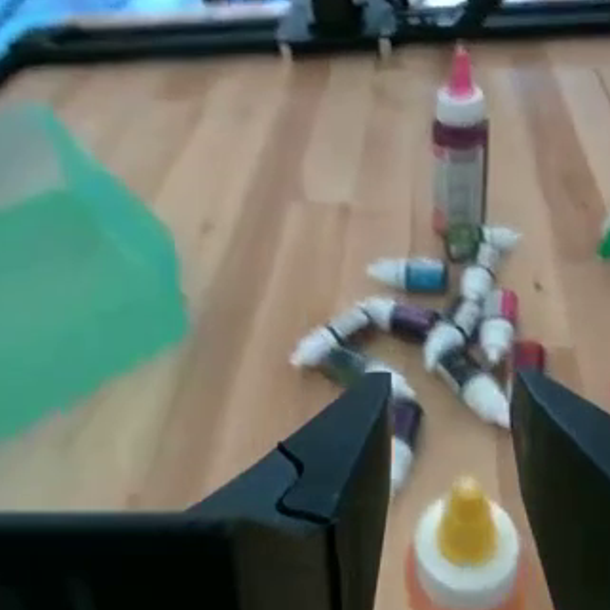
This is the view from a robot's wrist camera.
Query: Which way should a virtual pan shift the view, left or right, so that the orange bottle @ (464, 571) drifts toward the centre?
Result: right
Query: Which vertical edge of the picture, right or left, is furthest from the orange bottle @ (464, 571)?
Result: left
